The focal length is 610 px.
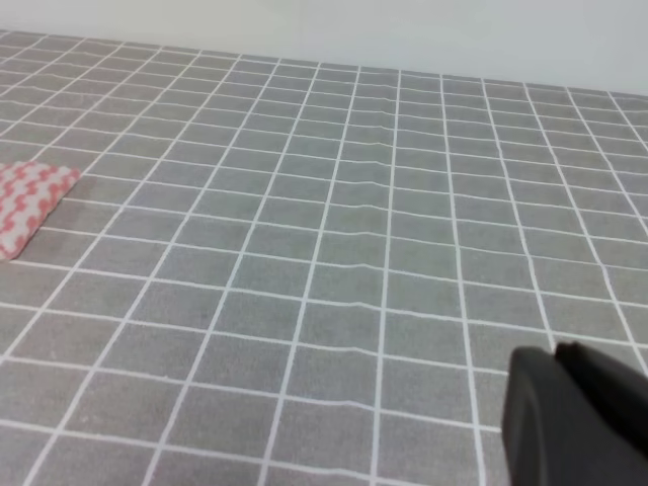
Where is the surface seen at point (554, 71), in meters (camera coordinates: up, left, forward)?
(0.198, -0.252, 0.650)

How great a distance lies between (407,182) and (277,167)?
0.101 meters

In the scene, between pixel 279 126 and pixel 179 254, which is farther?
pixel 279 126

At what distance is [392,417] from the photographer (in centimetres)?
28.5

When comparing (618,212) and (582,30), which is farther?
(582,30)

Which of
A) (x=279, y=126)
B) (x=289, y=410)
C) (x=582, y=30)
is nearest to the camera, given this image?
(x=289, y=410)

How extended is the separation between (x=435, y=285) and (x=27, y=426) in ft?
0.748

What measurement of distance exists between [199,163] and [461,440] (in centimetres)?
30.2

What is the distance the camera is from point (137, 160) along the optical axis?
482 millimetres

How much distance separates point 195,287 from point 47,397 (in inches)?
3.98

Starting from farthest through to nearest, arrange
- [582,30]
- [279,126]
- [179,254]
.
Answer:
[582,30], [279,126], [179,254]

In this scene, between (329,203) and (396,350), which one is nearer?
(396,350)

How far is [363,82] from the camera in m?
0.647

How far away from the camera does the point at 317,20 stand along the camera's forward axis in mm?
658

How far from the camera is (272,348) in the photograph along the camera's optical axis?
0.317 m

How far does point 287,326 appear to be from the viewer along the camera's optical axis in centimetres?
33.2

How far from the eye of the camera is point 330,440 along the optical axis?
272 millimetres

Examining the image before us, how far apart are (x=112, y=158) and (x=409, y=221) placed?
0.236m

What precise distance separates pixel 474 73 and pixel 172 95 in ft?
1.044

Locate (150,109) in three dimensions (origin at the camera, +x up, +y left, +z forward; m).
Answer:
(0.137, 0.148, 0.561)

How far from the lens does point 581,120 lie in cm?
58.9

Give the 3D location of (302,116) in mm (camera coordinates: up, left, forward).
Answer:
(132, 10, 567)

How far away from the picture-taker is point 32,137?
1.663ft
